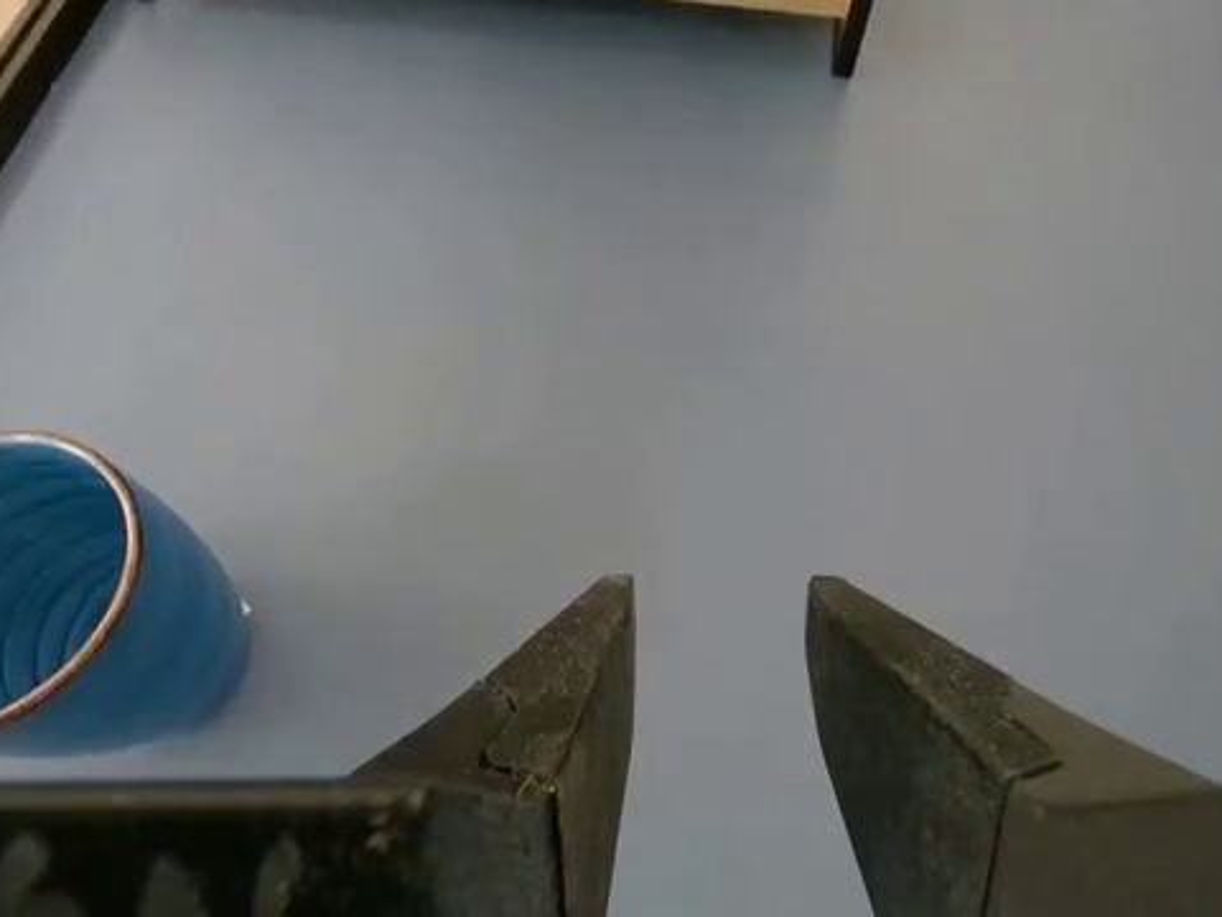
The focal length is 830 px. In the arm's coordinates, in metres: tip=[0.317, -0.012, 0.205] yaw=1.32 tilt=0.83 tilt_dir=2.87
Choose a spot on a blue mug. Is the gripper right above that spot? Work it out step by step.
Blue mug: pixel (39, 635)
Where the gripper would land: (670, 788)
Error right in the image: about -0.220 m
Error up in the image: about 0.046 m
Image right, in the arm's axes = (cos(yaw), sin(yaw)) = (cos(1.32), sin(1.32)) = (0.248, 0.969)
Image up, in the arm's axes = (-sin(yaw), cos(yaw)) = (-0.969, 0.248)
Move = error right * image right + error up * image up = -0.220 * (0.248, 0.969) + 0.046 * (-0.969, 0.248) = (-0.099, -0.202) m
Goal = tip + move = (0.317, -0.012) + (-0.099, -0.202) = (0.218, -0.214) m
Distance to move = sqrt((-0.099)^2 + (-0.202)^2) = 0.225 m
Lined up (within 0.02 m)? 0.225 >= 0.02, so no
